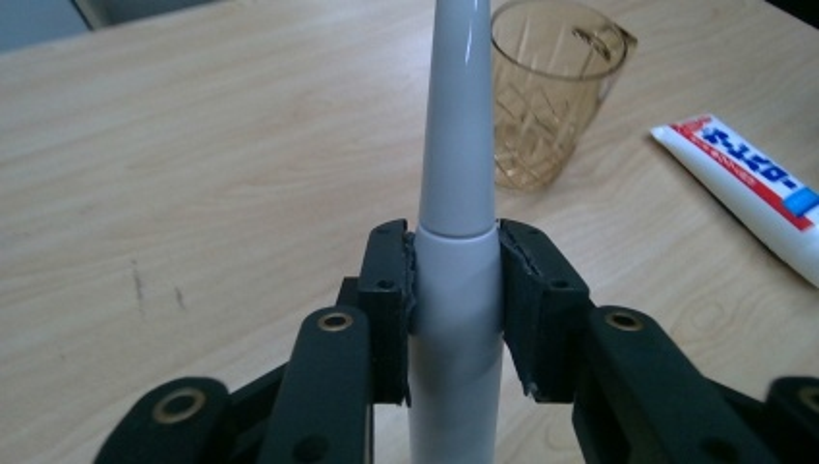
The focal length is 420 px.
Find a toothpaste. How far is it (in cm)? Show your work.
Position in the image: (771, 202)
Edges: (732, 210), (778, 162)
Size in pixels = √((778 − 732)² + (210 − 162)²) = 66 px
Actual size ≈ 4.3 cm
Depth = focal length × actual size / size in pixels = 420 × 4.3 / 66 = 27.4 cm
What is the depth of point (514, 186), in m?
0.296
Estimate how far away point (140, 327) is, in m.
0.235
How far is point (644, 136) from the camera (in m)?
0.332
